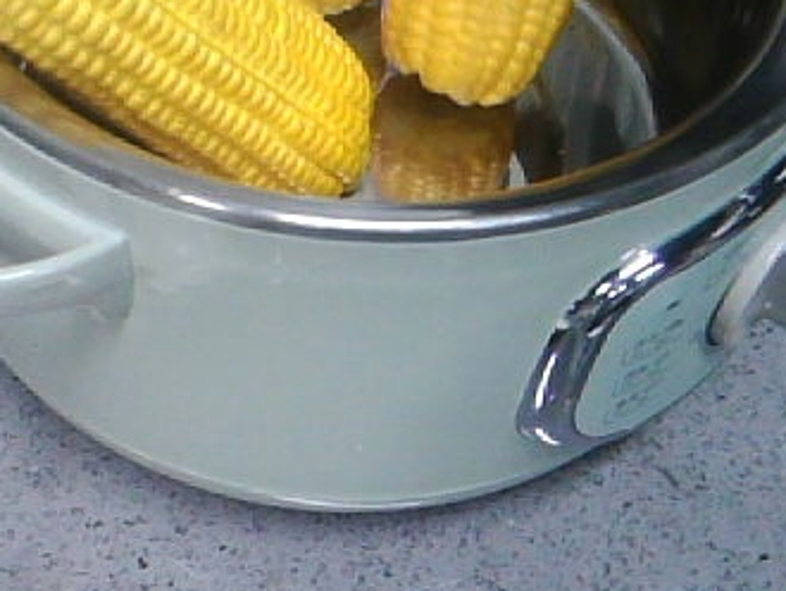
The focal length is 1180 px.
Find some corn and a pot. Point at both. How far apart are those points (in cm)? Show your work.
Corn: at (477, 8), depth ~ 32.1 cm
Pot: at (360, 353), depth ~ 25.4 cm
Difference across the image ~ 10.6 cm
Depth difference = 32.1 - 25.4 = 6.7 cm
Distance = sqrt(difference across the image**2 + depth difference**2) = sqrt(10.6**2 + 6.7**2) = 12.5 cm
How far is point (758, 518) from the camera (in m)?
0.35
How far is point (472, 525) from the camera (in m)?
0.34
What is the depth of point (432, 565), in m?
0.34
